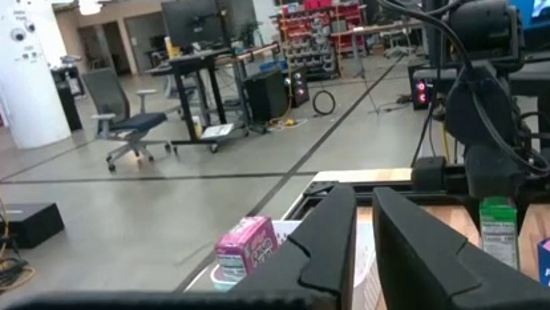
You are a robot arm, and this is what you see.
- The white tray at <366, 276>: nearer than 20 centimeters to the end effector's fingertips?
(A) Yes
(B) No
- (B) No
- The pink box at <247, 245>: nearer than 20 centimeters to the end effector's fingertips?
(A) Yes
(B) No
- (B) No
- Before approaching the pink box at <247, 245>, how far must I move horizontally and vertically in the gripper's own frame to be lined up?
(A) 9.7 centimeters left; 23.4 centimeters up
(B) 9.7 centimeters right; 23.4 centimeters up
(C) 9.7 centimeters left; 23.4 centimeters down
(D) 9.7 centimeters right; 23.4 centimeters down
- (C) 9.7 centimeters left; 23.4 centimeters down
